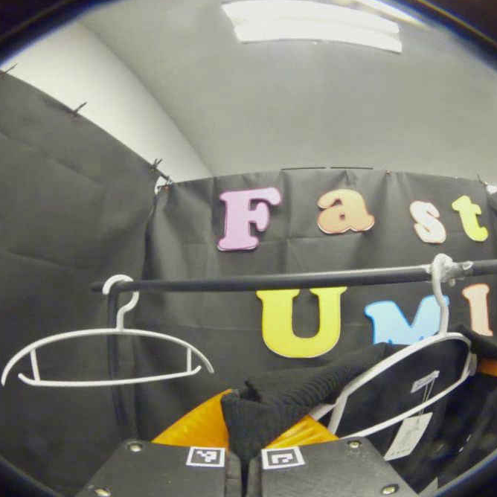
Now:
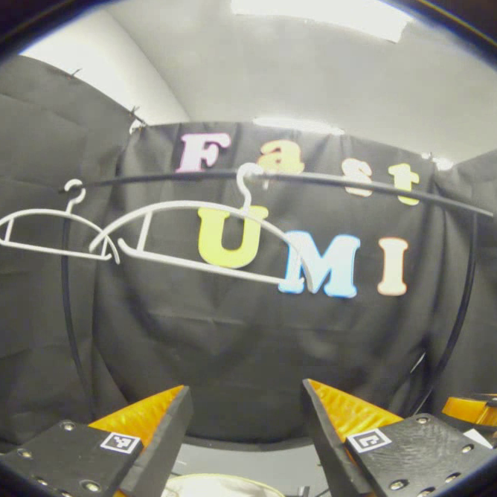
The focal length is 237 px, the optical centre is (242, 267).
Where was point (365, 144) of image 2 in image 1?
[423, 180]
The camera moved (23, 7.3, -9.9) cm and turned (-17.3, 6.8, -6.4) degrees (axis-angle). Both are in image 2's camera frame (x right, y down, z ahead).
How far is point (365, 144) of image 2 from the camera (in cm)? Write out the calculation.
Match in image 1: (423, 180)
Lens distortion: too large to triangulate
Depth ≈ 80.4 cm
